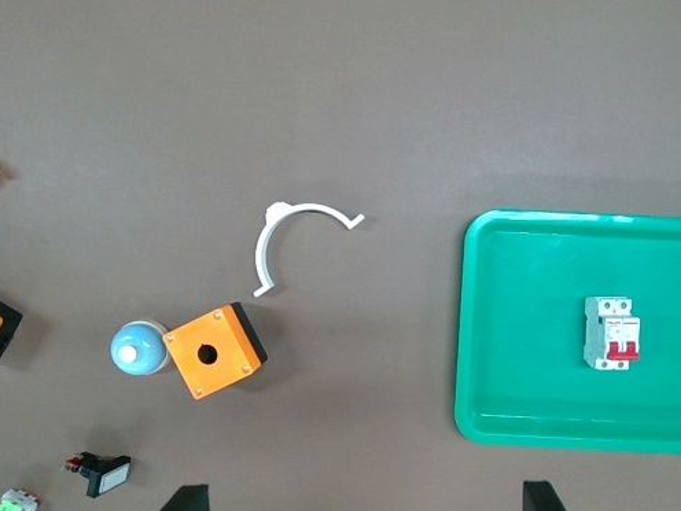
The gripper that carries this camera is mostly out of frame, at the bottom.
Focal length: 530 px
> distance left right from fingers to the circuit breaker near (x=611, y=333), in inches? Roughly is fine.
9 in right
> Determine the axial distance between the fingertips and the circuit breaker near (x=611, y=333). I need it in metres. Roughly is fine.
around 0.38 m
